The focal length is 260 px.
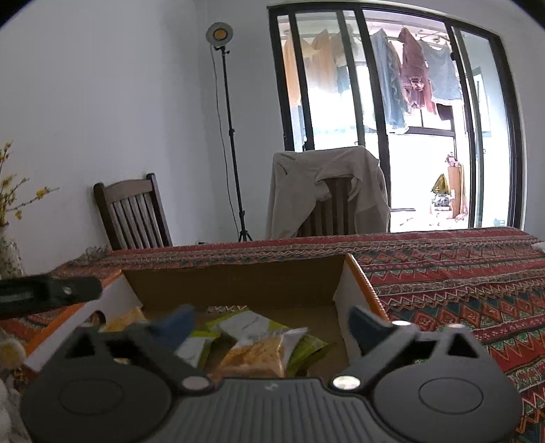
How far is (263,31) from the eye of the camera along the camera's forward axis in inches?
65.06

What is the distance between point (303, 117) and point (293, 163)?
0.886m

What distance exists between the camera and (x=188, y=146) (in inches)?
62.38

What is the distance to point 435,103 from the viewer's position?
2.524m

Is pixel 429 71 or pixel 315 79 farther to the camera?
pixel 429 71

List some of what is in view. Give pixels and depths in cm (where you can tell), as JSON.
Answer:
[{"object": "wooden chair", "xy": [134, 212], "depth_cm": 96.3}, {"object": "open cardboard box", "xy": [237, 285], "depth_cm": 32.1}, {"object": "lamp stand", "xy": [232, 136]}, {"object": "beige jacket", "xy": [327, 191], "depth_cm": 109.4}, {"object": "orange oat-crisp packet", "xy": [258, 354], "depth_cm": 16.8}]

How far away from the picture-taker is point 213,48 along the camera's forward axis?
157.3cm

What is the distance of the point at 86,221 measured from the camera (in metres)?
0.734

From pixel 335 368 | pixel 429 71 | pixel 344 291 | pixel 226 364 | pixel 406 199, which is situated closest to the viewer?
pixel 226 364

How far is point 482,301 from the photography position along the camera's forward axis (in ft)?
0.824

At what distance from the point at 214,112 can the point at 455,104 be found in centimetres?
271.2

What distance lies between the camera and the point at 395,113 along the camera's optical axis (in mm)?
2088

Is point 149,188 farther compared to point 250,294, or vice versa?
point 149,188

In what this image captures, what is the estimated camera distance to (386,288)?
33.8 cm

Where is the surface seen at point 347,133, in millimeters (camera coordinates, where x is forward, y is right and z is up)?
(1897, 590, 705)

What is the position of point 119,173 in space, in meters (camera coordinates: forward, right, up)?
(0.930, -0.641, 0.217)

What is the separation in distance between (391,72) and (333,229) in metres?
1.980

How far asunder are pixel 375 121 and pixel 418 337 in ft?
6.647
